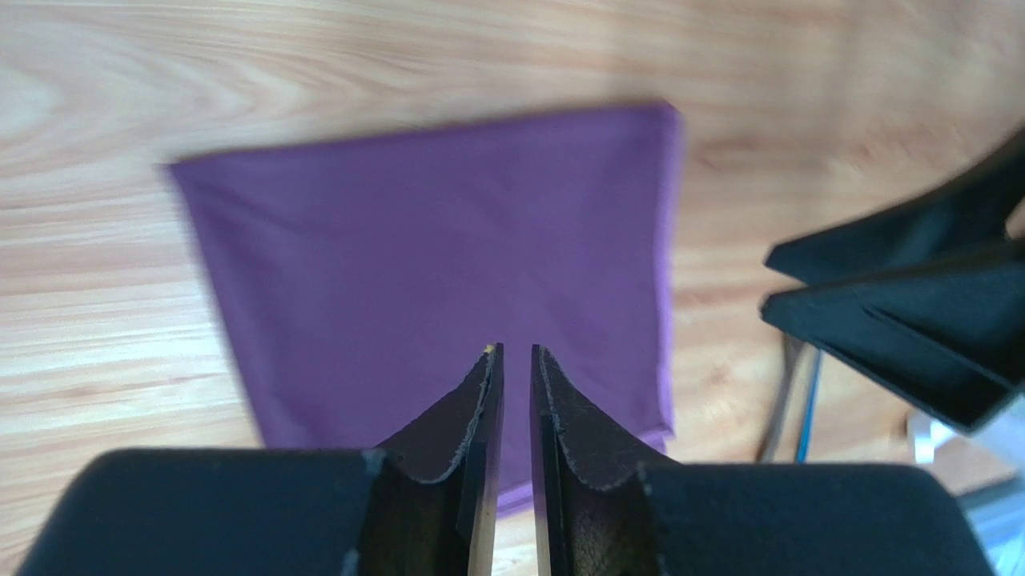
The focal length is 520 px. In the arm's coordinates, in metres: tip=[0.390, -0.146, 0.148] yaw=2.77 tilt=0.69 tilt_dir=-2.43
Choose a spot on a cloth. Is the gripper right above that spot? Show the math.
Cloth: at (403, 249)
Where the gripper would land: (424, 261)
Offset right in the image ≈ -0.011 m
Offset up in the image ≈ 0.007 m
Image right, in the arm's axes = (cos(yaw), sin(yaw)) = (cos(2.77), sin(2.77)) = (-0.932, 0.363)
Image up, in the arm's axes = (-sin(yaw), cos(yaw)) = (-0.363, -0.932)
Move = offset right · image right + offset up · image up = -0.011 · (-0.932, 0.363) + 0.007 · (-0.363, -0.932) = (0.008, -0.011) m
New position = tip + move = (0.390, -0.146) + (0.008, -0.011) = (0.398, -0.157) m
Length of the move = √(0.008² + (-0.011)²) = 0.014 m
Lined up (within 0.02 m)? 0.014 < 0.02, so yes
